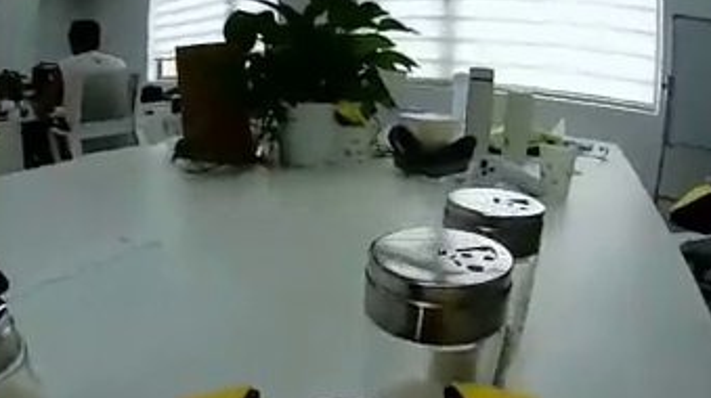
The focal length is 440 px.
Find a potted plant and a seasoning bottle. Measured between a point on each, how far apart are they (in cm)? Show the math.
Potted plant: at (321, 55), depth ≈ 80.5 cm
Seasoning bottle: at (437, 283), depth ≈ 13.2 cm
Offset across the image ≈ 30.6 cm
Depth offset = 80.5 - 13.2 = 67.3 cm
Distance = √(offset across the image² + depth offset²) = √(30.6² + 67.3²) = 73.9 cm
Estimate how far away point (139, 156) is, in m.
0.937
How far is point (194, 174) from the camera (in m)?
0.772
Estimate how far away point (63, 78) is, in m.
2.053
